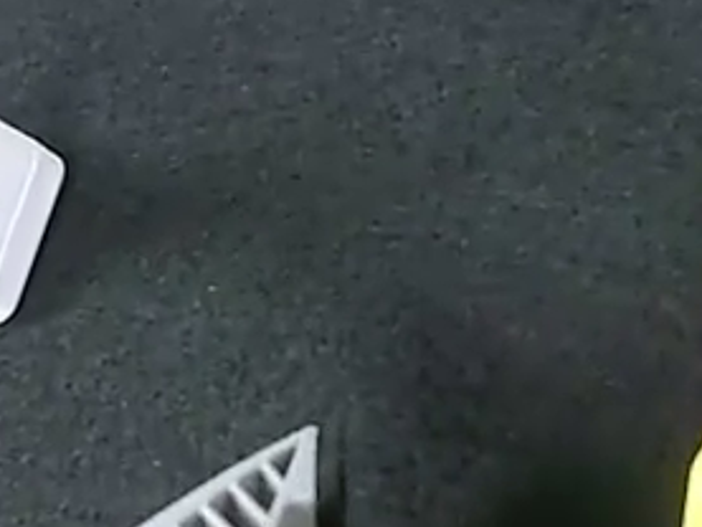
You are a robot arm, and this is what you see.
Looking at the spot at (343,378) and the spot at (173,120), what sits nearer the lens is the spot at (343,378).
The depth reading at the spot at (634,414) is 13.5cm.
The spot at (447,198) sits 15.9cm from the camera.
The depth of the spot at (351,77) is 17.6cm.
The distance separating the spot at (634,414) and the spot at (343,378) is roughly 3.9cm.
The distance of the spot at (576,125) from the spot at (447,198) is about 2.0cm.
